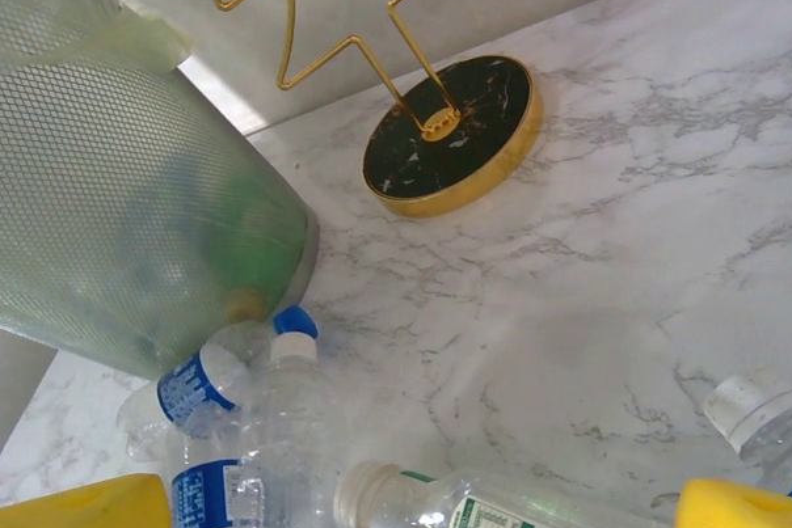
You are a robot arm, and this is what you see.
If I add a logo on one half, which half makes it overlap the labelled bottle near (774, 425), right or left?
Right.

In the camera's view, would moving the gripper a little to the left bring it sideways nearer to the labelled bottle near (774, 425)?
No.

